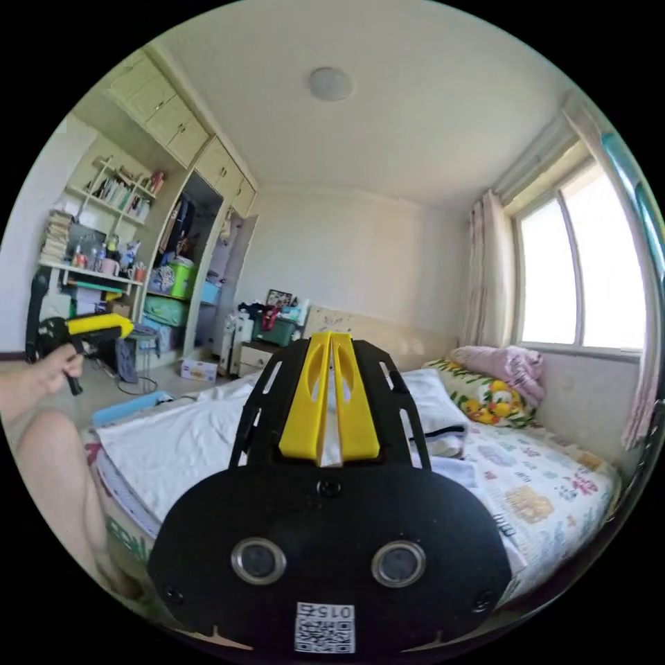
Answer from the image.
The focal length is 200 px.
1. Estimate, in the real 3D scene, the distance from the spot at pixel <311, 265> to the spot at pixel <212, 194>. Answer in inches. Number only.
80.7
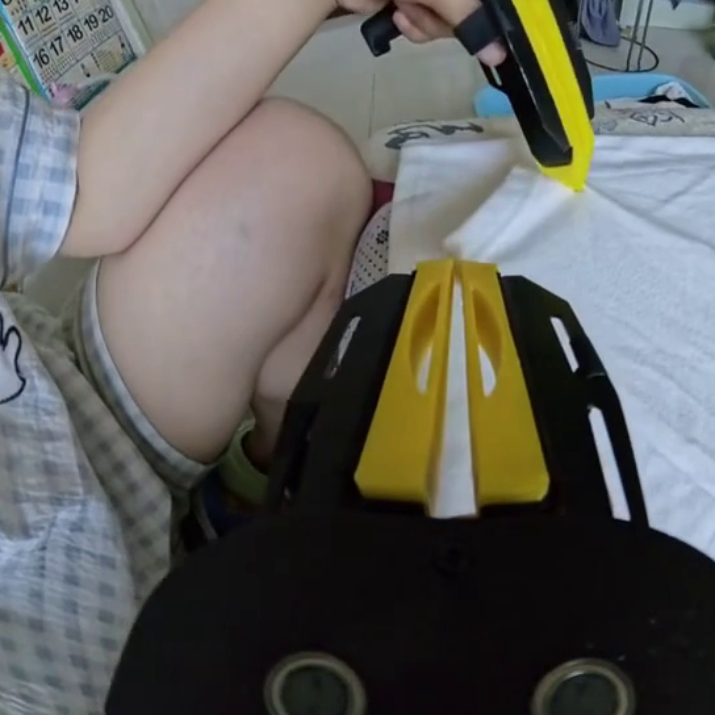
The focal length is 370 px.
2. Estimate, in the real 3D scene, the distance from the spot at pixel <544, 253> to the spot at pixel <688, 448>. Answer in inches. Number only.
7.8
